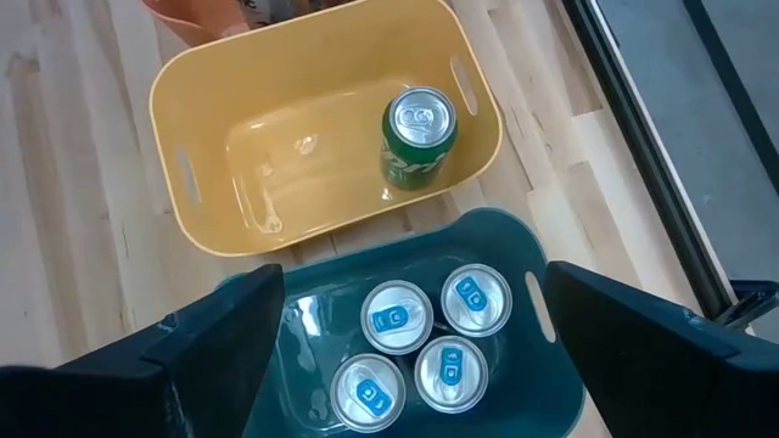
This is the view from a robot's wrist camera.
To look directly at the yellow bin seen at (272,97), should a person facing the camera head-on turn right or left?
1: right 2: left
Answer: 1
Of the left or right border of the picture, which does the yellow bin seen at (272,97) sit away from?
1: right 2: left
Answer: 1
